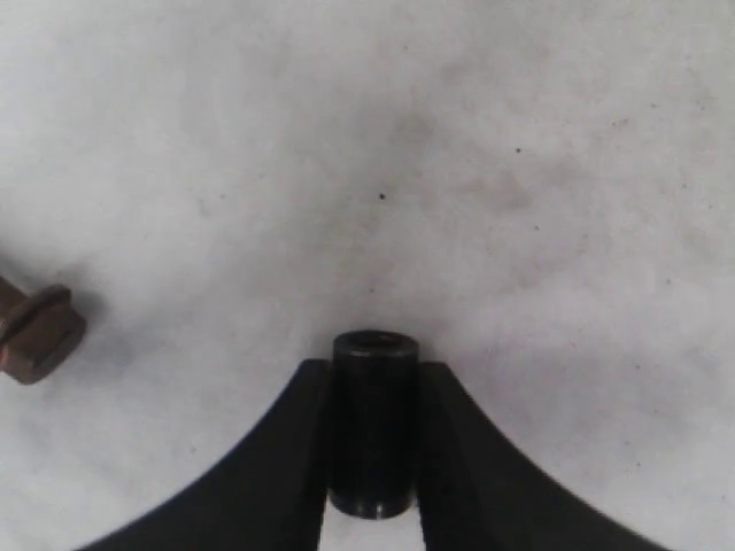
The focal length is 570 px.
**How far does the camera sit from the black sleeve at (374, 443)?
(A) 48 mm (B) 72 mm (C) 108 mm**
C

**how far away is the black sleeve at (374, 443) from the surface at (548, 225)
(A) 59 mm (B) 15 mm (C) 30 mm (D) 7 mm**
A

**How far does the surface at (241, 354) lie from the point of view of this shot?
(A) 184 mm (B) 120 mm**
B

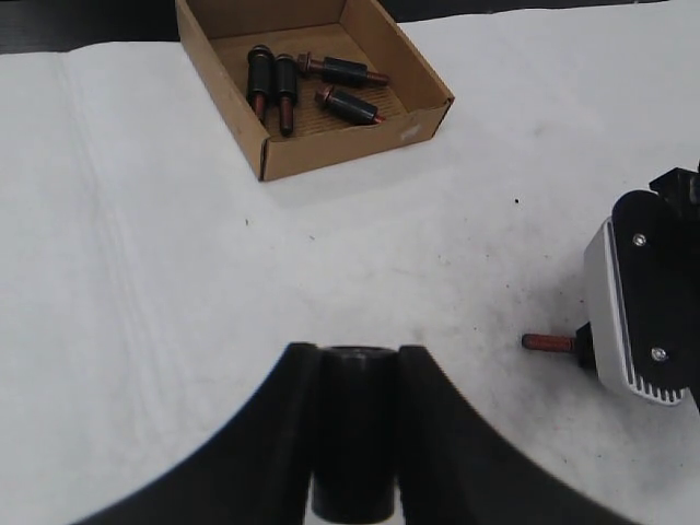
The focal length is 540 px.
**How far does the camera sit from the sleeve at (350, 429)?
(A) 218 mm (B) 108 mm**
B

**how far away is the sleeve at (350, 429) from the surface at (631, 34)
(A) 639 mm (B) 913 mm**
A

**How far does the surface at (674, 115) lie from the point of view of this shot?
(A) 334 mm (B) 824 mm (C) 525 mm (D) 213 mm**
C

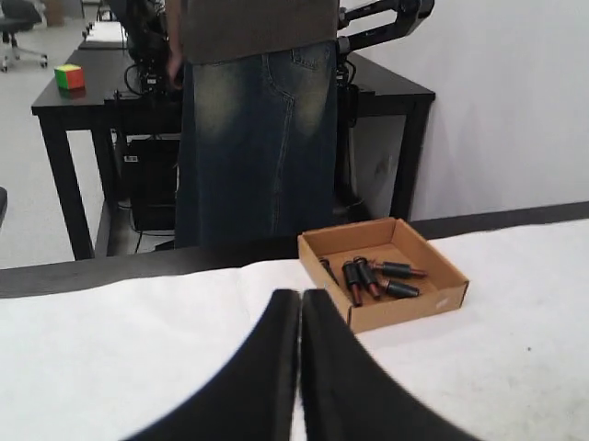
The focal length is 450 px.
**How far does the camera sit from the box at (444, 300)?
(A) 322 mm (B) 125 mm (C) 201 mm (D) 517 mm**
D

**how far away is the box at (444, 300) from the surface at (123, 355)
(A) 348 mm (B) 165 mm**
A

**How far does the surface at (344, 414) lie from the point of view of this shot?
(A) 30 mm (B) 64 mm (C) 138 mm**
B

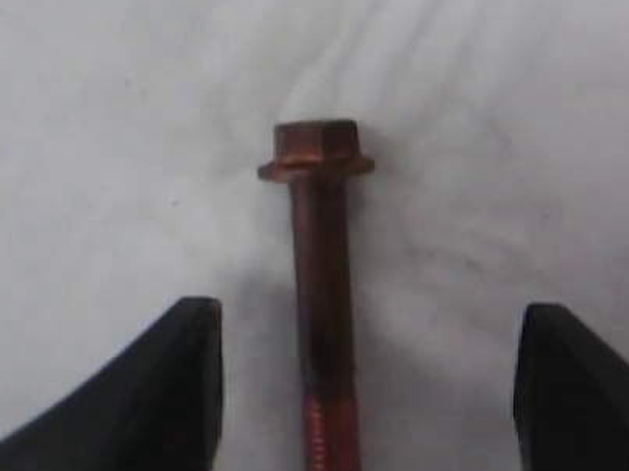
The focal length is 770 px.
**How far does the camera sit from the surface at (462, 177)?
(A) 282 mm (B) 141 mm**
B

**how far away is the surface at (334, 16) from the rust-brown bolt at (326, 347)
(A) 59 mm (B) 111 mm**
A

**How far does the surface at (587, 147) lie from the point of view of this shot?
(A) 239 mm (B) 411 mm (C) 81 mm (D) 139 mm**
D

